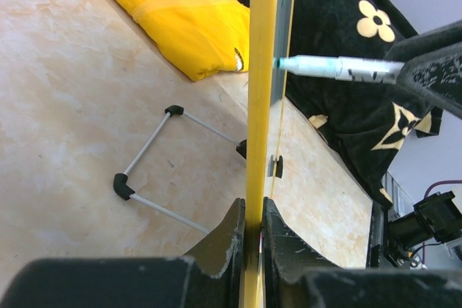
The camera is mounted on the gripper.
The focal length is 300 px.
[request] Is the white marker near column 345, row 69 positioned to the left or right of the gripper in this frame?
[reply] right
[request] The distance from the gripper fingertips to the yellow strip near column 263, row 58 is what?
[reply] 9 centimeters
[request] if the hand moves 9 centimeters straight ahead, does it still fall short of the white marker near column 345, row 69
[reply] no
